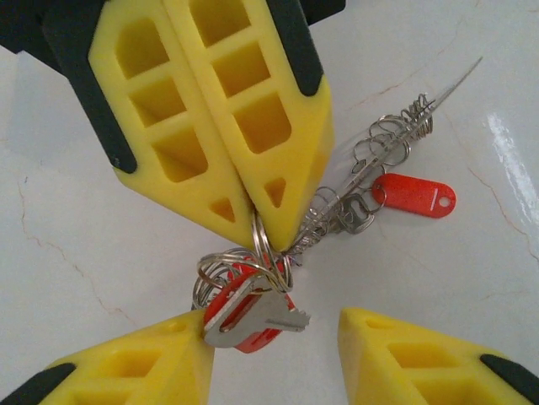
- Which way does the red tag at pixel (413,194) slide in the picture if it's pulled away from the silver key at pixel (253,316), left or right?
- right
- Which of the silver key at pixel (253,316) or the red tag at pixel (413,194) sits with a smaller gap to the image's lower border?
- the silver key
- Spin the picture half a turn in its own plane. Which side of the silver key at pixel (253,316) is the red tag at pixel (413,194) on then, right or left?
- left
